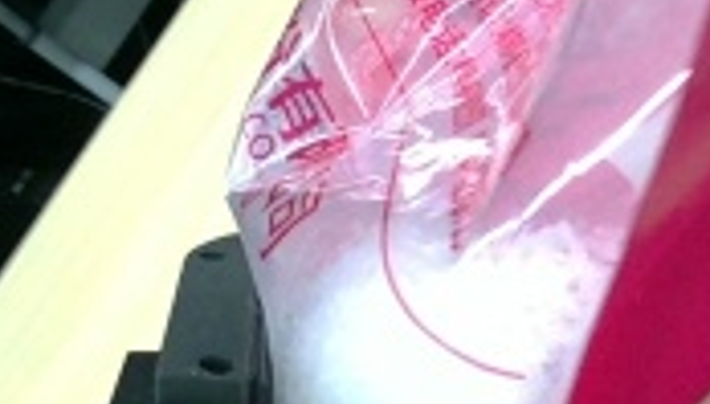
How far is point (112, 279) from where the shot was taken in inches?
15.35

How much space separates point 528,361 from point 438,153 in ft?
0.068

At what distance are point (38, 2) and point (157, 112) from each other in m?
1.304

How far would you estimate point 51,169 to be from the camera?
205.1 centimetres

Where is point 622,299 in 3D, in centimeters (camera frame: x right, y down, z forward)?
(1.9, 0.7, 6.4)

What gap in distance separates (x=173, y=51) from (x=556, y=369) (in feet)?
1.434

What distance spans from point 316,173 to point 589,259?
32mm

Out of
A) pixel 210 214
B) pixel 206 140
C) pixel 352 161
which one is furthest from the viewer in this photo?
pixel 206 140

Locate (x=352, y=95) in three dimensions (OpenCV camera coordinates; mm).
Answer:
(0, -10, 89)

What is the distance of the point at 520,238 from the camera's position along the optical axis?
70 millimetres

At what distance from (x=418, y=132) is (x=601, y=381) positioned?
2.8cm

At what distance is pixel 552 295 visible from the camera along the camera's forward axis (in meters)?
0.067

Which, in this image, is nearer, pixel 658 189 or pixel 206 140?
pixel 658 189

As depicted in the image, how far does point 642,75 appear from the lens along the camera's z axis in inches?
2.58

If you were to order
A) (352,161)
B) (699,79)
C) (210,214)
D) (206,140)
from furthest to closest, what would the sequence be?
(206,140) → (210,214) → (352,161) → (699,79)

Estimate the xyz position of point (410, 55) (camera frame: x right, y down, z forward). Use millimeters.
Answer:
(5, -14, 86)

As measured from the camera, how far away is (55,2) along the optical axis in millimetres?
1646

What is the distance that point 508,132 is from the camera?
0.074m

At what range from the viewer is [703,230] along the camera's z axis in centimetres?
6.4

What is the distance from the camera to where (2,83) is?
176.5 centimetres

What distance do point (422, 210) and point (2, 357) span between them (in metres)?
0.403

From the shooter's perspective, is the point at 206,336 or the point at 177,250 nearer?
the point at 206,336

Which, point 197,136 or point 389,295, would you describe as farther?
point 197,136
